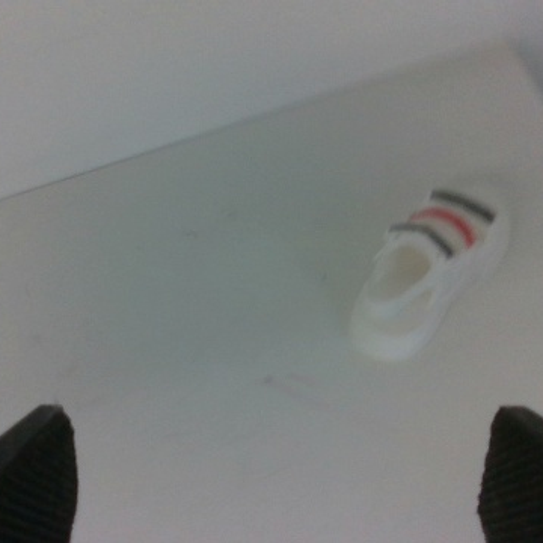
(1) Set the gripper width for the shoe at pixel <445, 248>: how wide is it? Answer in a sentence.
Solution: A grasp on the shoe at pixel <445, 248> requires a jaw opening of about 57 mm.
(2) What depth would a depth sensor at the camera report for the shoe at pixel <445, 248>? Answer in a sentence.
Solution: The shoe at pixel <445, 248> sits 406 mm from the camera.
